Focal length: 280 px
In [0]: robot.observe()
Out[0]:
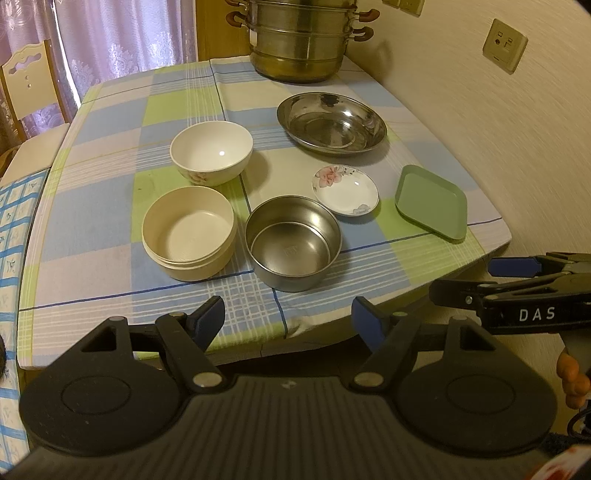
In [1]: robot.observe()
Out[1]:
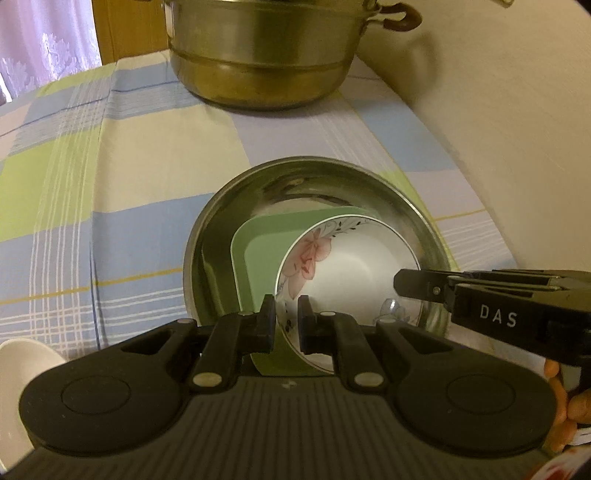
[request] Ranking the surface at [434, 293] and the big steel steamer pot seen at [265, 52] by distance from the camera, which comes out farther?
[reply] the big steel steamer pot seen at [265, 52]
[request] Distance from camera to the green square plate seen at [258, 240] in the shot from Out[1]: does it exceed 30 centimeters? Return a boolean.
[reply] false
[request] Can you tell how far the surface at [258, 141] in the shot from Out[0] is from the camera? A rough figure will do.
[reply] approx. 49 centimeters
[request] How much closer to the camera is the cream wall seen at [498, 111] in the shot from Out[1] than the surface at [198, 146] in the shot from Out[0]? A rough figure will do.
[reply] 15 centimeters
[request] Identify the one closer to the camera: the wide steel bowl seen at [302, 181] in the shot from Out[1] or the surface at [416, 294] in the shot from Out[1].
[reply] the surface at [416, 294] in the shot from Out[1]
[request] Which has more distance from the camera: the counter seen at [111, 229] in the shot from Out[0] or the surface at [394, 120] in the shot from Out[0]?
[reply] the surface at [394, 120] in the shot from Out[0]
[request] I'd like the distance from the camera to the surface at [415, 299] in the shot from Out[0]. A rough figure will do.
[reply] approx. 37 centimeters
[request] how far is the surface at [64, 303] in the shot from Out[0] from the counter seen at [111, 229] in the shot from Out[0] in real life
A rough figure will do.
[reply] approx. 13 centimeters
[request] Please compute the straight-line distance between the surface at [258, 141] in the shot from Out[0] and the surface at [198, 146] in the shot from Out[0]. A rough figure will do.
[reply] approx. 12 centimeters
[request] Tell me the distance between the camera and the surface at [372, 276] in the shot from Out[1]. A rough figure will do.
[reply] approx. 19 centimeters
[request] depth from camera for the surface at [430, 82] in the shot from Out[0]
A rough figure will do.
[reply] approx. 54 centimeters
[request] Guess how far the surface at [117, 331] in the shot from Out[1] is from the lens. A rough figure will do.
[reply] approx. 18 centimeters
